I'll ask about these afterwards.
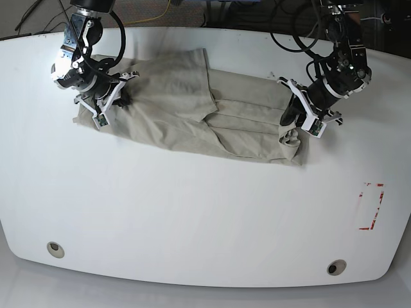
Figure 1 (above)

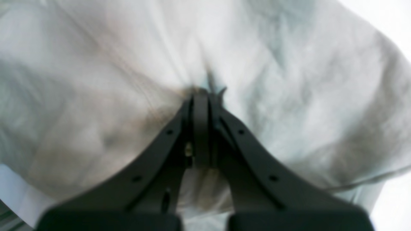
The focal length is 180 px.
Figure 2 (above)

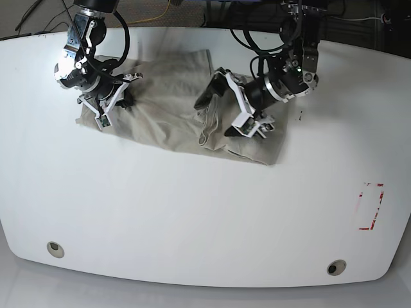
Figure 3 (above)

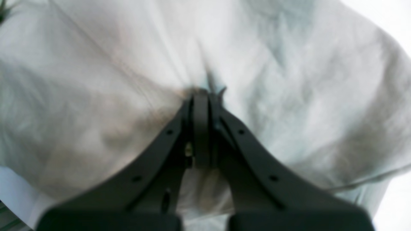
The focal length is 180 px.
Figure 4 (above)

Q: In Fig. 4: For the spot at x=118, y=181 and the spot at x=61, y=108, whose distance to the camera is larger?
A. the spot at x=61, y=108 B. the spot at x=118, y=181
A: A. the spot at x=61, y=108
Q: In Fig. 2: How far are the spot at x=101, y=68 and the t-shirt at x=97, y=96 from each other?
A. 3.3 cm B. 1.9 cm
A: B. 1.9 cm
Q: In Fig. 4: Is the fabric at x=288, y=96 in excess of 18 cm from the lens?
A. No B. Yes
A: A. No
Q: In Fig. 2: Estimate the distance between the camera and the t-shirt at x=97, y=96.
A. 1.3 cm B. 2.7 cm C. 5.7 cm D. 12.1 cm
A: D. 12.1 cm
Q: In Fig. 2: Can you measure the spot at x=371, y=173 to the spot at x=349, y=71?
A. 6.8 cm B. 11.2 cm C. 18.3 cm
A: A. 6.8 cm
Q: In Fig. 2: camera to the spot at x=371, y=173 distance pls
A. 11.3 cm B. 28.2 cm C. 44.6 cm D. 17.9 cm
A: A. 11.3 cm
